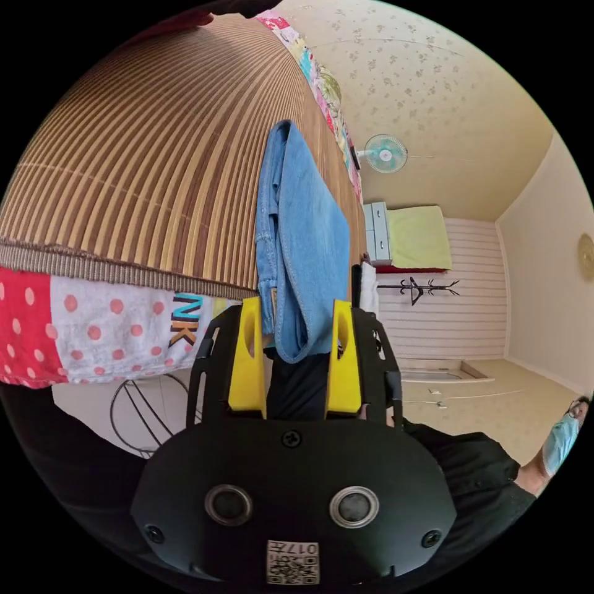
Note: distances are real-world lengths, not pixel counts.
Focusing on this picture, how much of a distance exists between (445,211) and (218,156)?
3602 mm

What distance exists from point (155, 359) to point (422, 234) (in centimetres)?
311.0

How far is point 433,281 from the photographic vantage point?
94.34 inches

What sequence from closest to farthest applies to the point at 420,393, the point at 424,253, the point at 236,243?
the point at 236,243 < the point at 420,393 < the point at 424,253

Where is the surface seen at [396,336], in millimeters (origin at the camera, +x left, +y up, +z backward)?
(-1638, -572, -2713)

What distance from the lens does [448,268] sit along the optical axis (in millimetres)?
2069

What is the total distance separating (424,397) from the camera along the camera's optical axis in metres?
1.308

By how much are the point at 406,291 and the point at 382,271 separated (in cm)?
52.1

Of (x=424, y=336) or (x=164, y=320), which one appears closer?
(x=164, y=320)

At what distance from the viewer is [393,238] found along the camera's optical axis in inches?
93.58

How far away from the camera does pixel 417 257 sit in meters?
2.267

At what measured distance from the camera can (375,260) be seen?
7.775 feet

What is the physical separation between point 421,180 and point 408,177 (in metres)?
0.225

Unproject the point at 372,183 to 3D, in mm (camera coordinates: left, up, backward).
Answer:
(-982, 1648, -1940)

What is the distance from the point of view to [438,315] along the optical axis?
7.805 ft

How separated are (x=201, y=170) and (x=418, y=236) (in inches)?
117.62

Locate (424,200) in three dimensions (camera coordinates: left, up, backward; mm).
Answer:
(-1961, 1638, -2075)

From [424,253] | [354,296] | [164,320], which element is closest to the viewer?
[164,320]

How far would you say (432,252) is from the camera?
7.093 ft

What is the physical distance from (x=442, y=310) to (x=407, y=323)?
2.171 ft

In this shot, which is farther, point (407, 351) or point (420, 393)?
point (407, 351)

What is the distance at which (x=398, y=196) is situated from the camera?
2.115 meters
